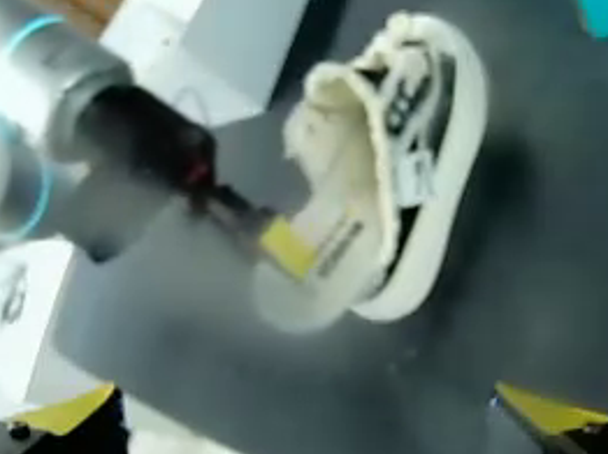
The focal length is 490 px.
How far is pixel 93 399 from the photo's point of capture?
9.6cm

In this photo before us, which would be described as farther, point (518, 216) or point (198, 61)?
point (198, 61)

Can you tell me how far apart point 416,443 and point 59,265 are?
3.929ft

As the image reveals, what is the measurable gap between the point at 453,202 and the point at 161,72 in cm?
38.1

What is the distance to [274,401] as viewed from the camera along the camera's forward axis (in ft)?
1.264

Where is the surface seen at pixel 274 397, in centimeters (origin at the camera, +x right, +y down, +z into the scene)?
(-2.4, 14.0, 38.7)

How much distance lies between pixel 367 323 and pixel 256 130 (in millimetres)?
302

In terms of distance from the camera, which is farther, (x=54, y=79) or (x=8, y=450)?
(x=54, y=79)

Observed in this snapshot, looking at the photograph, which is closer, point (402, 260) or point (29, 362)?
point (402, 260)

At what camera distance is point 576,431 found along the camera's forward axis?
2.84 inches

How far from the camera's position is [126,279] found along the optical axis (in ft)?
2.078

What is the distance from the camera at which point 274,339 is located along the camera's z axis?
0.414 meters

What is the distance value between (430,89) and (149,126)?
0.198 metres

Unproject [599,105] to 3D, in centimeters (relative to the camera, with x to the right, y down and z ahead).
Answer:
(21.4, -8.8, 30.2)

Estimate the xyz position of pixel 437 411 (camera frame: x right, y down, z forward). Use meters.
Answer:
(0.086, 0.119, 0.294)

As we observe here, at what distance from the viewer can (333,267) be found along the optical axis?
31.9 centimetres

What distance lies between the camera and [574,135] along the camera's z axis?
309 millimetres

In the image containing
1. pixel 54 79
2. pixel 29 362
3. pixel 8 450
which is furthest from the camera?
pixel 29 362

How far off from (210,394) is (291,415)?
0.343ft

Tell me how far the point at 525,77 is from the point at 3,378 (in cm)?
150.7

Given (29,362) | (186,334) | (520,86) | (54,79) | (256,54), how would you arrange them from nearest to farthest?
(54,79) → (520,86) → (186,334) → (256,54) → (29,362)

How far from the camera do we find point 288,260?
310mm

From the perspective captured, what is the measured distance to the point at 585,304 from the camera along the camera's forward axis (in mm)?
260
